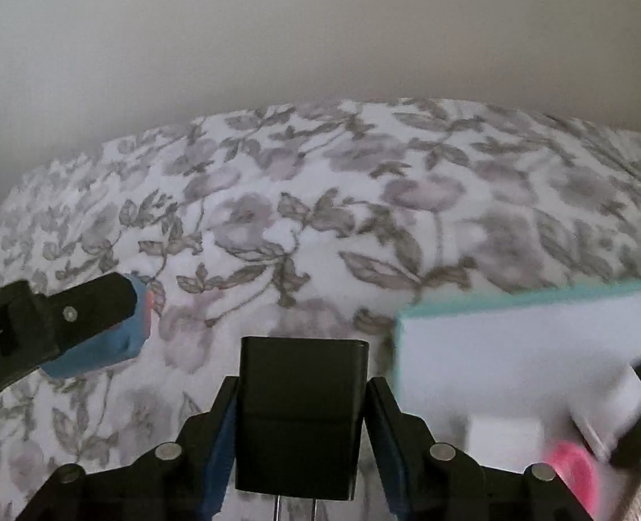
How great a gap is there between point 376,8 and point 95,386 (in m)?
0.479

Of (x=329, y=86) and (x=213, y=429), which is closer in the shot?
(x=213, y=429)

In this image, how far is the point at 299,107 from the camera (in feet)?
1.306

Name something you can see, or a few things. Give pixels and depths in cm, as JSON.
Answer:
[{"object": "black matte charger", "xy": [302, 405], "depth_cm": 9.9}, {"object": "teal-rimmed tray", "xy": [550, 292], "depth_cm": 17.9}]

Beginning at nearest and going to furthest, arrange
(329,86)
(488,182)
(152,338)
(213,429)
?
1. (213,429)
2. (152,338)
3. (488,182)
4. (329,86)

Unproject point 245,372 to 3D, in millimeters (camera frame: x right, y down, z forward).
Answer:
(-23, 35, 104)

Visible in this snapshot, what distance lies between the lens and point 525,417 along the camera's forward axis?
0.166 meters

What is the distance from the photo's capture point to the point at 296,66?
401 mm

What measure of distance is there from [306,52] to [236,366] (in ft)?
1.224

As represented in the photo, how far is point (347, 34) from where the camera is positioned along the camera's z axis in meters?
0.357

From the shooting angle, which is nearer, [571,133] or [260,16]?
[571,133]

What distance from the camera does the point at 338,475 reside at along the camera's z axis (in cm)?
9.3

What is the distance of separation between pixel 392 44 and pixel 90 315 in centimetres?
41.4

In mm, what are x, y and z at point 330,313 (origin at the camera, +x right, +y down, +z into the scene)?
(7, 36, 235)

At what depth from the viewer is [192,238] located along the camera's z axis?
306 millimetres

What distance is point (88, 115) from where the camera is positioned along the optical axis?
494 mm

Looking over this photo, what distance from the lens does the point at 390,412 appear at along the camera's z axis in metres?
0.096

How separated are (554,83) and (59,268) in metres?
0.652
